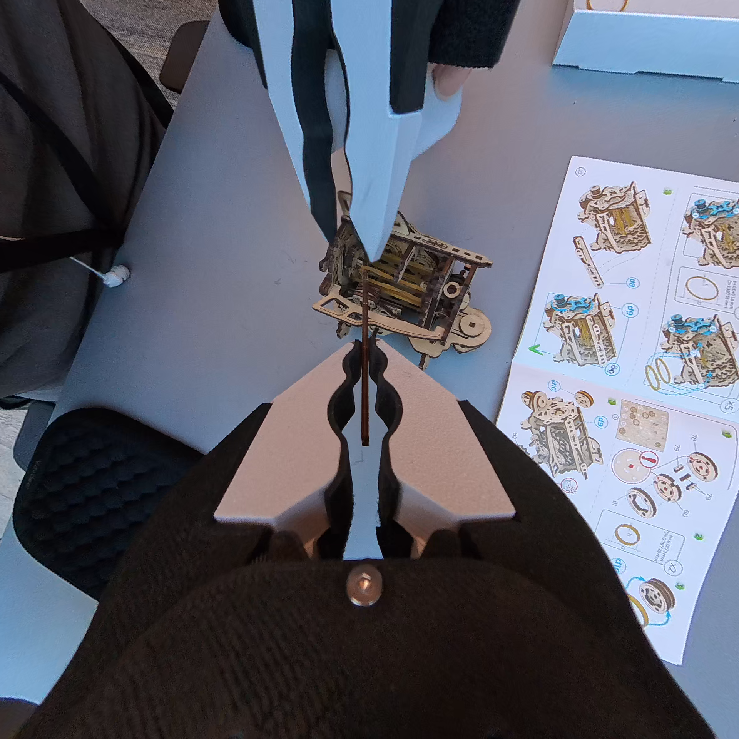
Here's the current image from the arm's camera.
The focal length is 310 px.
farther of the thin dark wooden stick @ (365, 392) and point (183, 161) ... point (183, 161)
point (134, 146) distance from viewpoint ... 26.5 centimeters
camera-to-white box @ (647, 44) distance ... 20.2 centimeters
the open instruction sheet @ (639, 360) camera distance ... 20.2 centimeters
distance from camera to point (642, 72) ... 21.9 centimeters
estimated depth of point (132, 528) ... 23.1 centimeters
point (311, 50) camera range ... 11.6 centimeters
